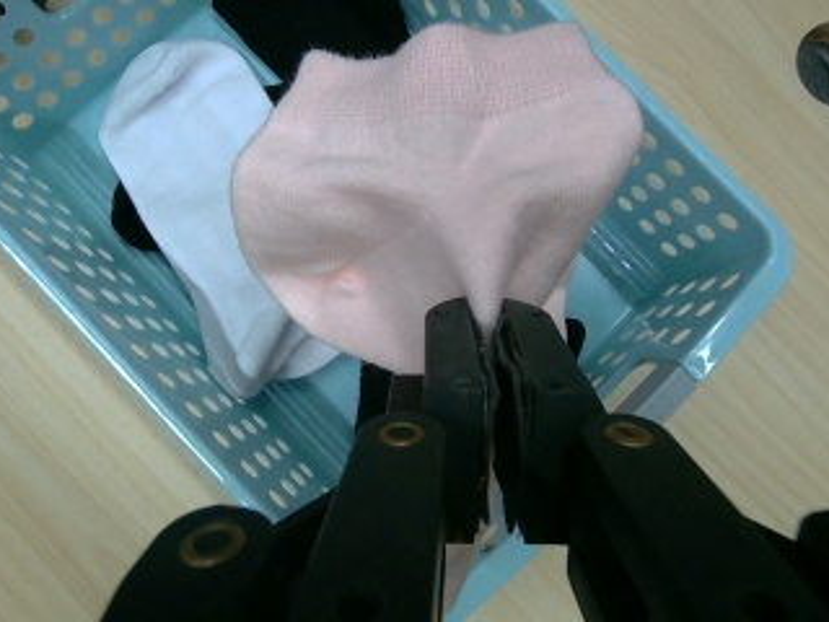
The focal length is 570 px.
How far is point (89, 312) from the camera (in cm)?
20.1
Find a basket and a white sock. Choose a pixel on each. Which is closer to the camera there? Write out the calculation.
Basket: at (1, 68), depth: about 23.8 cm
White sock: at (190, 110), depth: about 28.0 cm
Compare the depths: 23.8 < 28.0
Answer: basket
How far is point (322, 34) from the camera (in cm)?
28.5
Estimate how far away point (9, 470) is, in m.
0.27
